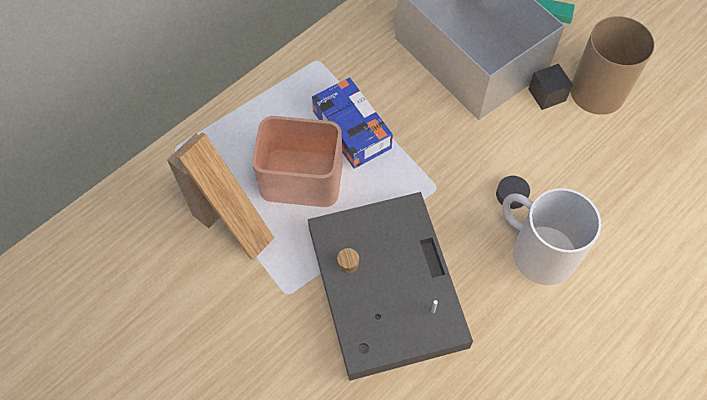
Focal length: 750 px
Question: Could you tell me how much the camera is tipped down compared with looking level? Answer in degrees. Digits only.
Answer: 63

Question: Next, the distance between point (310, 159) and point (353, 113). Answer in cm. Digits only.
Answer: 8.9

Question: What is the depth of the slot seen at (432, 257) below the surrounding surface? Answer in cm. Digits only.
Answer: 1.6

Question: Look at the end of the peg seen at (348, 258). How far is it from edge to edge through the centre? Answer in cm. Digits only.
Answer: 2.7

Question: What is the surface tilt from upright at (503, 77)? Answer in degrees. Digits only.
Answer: 0

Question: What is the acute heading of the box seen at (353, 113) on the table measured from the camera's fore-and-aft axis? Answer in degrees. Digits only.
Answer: 31

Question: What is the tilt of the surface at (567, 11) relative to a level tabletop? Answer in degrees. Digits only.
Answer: 1

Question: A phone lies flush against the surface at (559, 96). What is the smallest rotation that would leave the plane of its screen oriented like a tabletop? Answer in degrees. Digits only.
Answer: 90

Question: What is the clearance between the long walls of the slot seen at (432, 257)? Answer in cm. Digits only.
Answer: 1.8

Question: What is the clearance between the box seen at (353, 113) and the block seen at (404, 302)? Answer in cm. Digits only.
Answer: 7.4

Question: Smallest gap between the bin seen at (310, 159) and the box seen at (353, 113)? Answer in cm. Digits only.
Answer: 0.6

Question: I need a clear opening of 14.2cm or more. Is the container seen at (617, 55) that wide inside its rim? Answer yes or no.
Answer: No.

